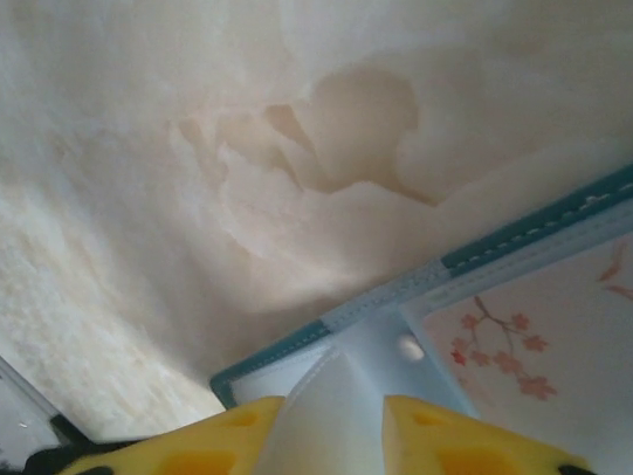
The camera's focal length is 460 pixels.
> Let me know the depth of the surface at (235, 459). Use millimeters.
The camera sees the surface at (235, 459) at a depth of 66 mm.
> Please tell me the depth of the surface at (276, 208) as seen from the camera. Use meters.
The z-distance from the camera to the surface at (276, 208) is 0.120 m.
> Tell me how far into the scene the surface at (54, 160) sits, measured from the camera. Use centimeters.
The depth of the surface at (54, 160) is 20.1 cm.
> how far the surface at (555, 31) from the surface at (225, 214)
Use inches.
From the surface at (555, 31) to the surface at (225, 214) it is 3.8 in.
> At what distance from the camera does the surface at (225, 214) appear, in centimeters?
Seen from the camera, the surface at (225, 214) lies at a depth of 13.6 cm.
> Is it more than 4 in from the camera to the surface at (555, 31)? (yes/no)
no
